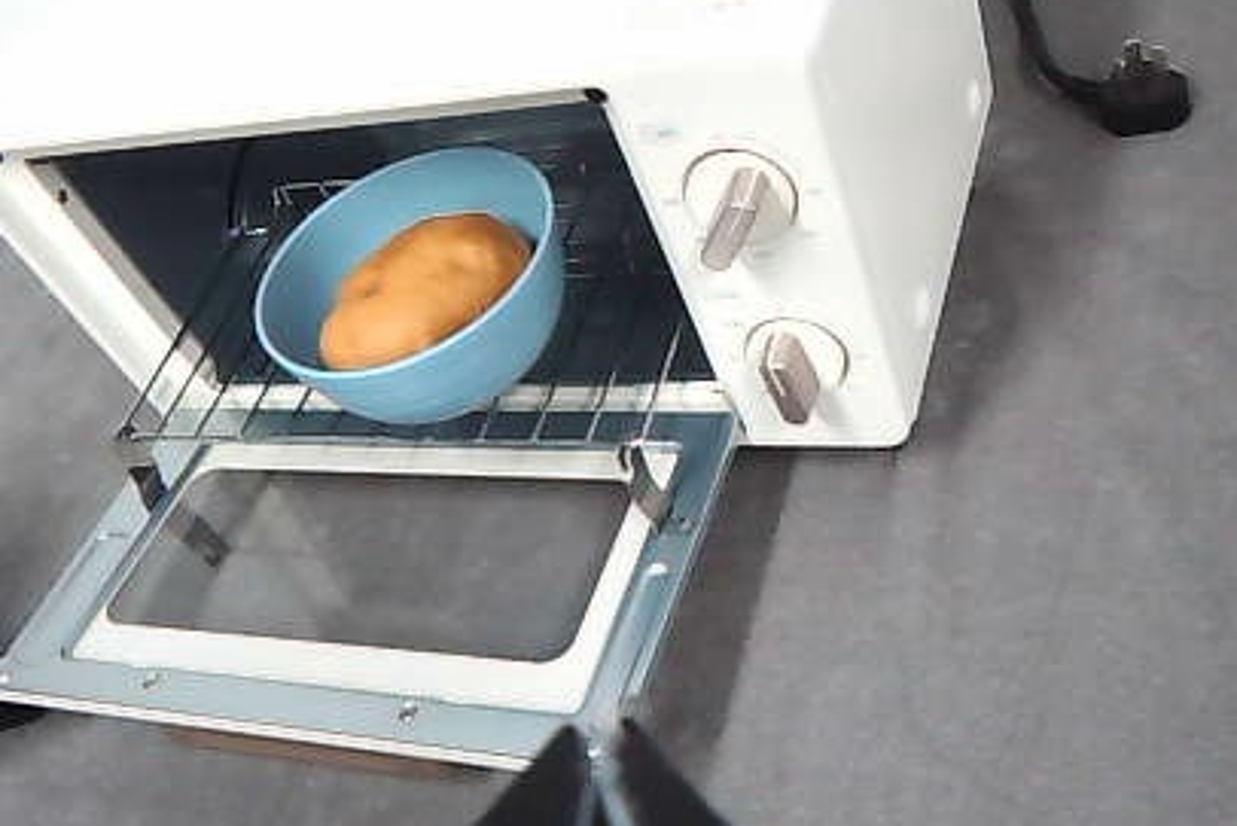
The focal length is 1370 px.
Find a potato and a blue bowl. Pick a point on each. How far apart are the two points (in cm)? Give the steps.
Potato: at (440, 272), depth ≈ 49.5 cm
Blue bowl: at (467, 370), depth ≈ 48.4 cm
Difference across the image ≈ 3.8 cm
Depth difference = 49.5 - 48.4 = 1.1 cm
Total distance = √(difference across the image² + depth difference²) = √(3.8² + 1.1²) = 4.0 cm
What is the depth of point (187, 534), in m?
0.66
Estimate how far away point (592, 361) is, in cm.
55.2
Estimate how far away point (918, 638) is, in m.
0.49
